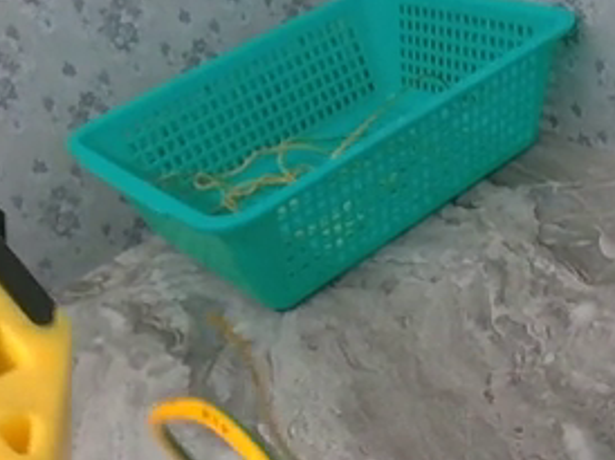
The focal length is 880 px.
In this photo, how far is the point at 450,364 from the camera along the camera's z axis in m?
0.540

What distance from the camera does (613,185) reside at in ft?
2.158

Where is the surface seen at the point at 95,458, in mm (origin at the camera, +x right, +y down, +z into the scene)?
(-133, 145, 553)

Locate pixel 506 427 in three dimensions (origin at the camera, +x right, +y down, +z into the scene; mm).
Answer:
(112, 111, 483)

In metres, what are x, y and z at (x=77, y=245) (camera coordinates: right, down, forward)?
(-0.209, 0.015, 0.814)

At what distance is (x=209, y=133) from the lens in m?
0.785

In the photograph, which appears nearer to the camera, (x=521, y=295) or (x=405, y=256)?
(x=521, y=295)

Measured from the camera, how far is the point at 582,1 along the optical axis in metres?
0.676

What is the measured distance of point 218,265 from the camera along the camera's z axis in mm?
646

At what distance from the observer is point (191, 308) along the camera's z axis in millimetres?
665

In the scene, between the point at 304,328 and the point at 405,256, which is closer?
the point at 304,328

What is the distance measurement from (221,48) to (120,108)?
0.462 feet

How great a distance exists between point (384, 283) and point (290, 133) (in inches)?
9.77

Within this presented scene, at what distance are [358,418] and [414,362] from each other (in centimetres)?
5.5

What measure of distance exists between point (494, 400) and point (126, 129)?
39.7 centimetres

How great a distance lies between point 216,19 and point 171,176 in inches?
6.31

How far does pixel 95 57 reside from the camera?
2.532 ft

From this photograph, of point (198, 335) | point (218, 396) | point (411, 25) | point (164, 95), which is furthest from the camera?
point (411, 25)

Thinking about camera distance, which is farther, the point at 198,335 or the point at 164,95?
the point at 164,95

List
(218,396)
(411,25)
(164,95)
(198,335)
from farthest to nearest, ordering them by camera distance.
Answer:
(411,25)
(164,95)
(198,335)
(218,396)

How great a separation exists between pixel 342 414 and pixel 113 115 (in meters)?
0.342

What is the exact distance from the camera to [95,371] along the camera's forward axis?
63.1cm

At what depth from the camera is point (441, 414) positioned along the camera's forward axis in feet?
1.661
